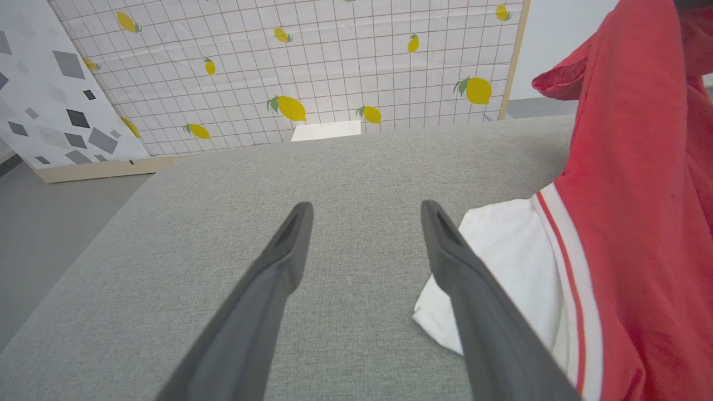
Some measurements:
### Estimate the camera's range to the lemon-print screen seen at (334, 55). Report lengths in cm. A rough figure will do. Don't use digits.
Seventy-seven centimetres

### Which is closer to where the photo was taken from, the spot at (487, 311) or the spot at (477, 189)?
The spot at (487, 311)

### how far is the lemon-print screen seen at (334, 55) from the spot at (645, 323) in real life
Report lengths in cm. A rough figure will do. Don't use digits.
Eighty-one centimetres

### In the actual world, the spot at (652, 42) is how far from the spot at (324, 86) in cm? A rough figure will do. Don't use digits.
Seventy-five centimetres

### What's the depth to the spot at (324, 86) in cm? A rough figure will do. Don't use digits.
Eighty-three centimetres

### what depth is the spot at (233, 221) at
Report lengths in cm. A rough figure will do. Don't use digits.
Twenty-eight centimetres

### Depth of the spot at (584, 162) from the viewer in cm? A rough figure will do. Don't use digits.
Twenty-one centimetres

